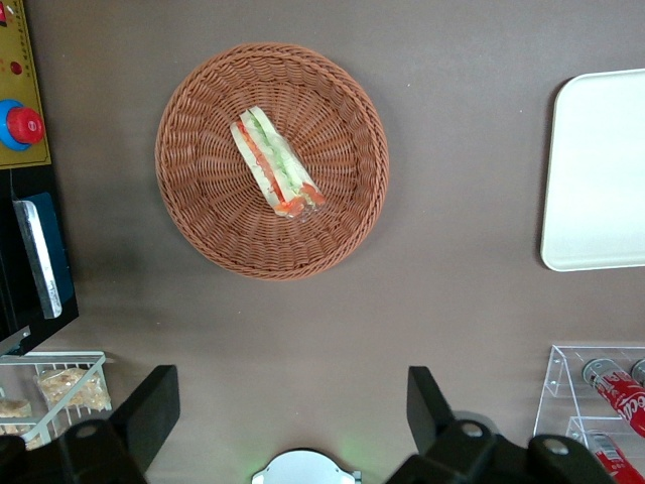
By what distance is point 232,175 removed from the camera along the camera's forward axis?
53.3 centimetres

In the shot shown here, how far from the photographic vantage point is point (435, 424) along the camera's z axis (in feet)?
0.372

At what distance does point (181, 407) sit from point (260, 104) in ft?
1.728

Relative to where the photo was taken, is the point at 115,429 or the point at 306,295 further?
the point at 306,295

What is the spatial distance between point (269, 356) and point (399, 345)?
21.2cm

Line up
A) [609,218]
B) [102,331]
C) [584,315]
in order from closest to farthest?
1. [609,218]
2. [584,315]
3. [102,331]

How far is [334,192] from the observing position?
1.761 feet

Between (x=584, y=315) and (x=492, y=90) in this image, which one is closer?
(x=492, y=90)

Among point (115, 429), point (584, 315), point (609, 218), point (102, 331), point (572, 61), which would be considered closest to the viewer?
point (115, 429)

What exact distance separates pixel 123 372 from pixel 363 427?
1.389 ft

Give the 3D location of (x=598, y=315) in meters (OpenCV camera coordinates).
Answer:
(0.420, 0.104, 0.597)

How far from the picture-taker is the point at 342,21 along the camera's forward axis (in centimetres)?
48.0

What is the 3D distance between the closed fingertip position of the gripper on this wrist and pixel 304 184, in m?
0.295

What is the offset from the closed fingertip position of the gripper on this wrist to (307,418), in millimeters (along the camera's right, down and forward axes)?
(-18, 247, 517)

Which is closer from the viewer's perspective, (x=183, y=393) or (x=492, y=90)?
(x=492, y=90)

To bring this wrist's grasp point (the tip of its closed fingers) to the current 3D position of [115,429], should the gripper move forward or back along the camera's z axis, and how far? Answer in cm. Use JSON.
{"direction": "back", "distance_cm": 5.1}

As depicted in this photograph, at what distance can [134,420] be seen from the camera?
114 millimetres

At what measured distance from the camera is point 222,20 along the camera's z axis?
484 millimetres

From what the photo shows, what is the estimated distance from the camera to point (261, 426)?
0.689m

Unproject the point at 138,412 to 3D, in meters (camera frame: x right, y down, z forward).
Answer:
(-0.056, 0.049, 0.116)

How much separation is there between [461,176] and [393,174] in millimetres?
93

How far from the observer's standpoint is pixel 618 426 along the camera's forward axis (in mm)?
657

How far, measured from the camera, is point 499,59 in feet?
1.599

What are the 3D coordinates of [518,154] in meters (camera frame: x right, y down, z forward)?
(0.260, -0.125, 0.524)

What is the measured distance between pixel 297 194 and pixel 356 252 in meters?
0.182

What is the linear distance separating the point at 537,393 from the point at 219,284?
21.75 inches

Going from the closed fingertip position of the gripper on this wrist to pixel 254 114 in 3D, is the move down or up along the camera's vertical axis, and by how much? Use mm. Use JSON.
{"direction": "up", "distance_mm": 217}
